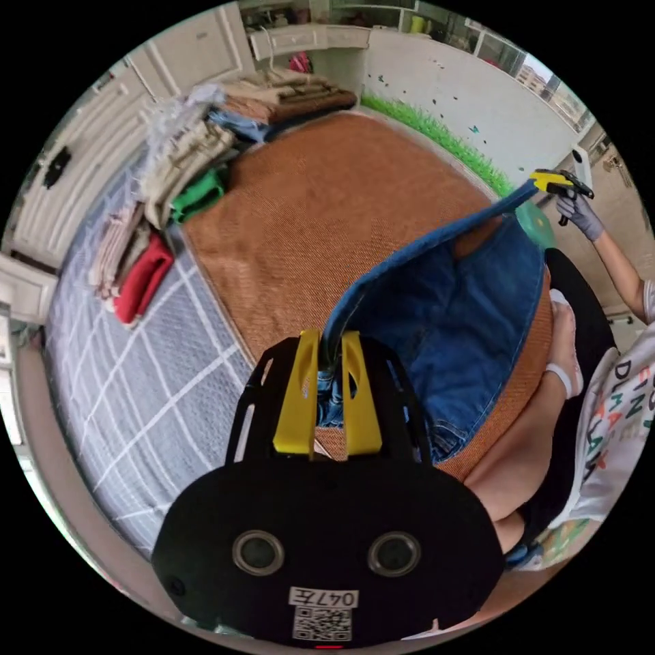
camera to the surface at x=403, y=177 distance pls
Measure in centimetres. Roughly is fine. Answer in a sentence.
The z-distance from the camera to the surface at x=403, y=177 is 37 centimetres.
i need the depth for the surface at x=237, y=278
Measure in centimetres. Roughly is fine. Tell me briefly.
The surface at x=237, y=278 sits 37 centimetres from the camera.
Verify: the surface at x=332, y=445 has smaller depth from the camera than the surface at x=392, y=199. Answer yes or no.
Yes.
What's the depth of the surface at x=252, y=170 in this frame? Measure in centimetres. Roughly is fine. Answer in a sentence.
Judging by eye, the surface at x=252, y=170 is 39 centimetres from the camera.
